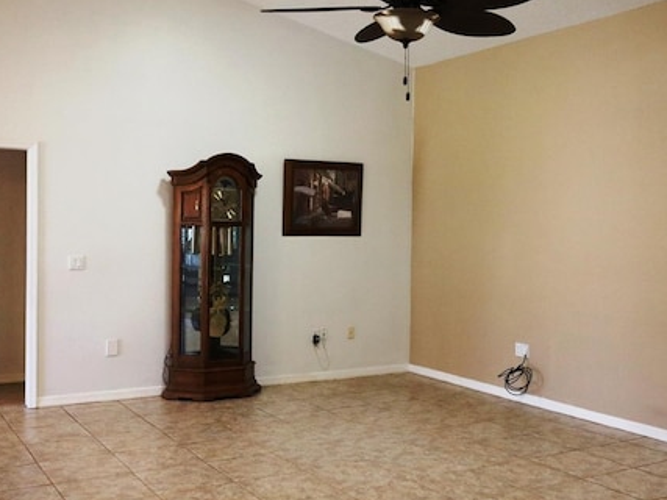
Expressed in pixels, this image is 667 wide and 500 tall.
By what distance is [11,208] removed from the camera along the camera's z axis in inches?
271

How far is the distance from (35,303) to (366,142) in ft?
10.8

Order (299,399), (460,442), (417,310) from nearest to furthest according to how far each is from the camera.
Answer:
(460,442), (299,399), (417,310)

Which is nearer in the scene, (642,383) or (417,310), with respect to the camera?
(642,383)

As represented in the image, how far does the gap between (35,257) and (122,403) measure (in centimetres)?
133

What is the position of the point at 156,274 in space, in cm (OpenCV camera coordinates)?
(-145, 20, 642)

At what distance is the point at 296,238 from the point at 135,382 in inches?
73.5

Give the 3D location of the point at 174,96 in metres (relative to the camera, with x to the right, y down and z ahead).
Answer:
(-1.32, -1.28, 6.44)

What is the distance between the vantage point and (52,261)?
602cm

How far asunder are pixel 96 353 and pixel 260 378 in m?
1.45

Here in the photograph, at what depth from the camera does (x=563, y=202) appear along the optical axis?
6.07 meters

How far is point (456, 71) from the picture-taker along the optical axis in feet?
23.2

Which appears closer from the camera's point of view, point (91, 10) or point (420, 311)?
point (91, 10)

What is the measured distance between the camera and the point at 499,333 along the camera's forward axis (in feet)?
21.8

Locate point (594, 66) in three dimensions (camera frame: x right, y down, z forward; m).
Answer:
(1.96, -1.38, 5.79)

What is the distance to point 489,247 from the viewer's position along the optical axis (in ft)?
22.1

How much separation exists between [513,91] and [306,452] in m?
3.46

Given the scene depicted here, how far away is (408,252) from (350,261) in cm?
68

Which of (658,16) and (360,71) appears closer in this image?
(658,16)

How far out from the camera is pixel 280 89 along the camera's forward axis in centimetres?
693

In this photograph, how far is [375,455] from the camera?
4946 millimetres

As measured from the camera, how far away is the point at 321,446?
5.14 meters

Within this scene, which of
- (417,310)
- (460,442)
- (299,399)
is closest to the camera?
(460,442)
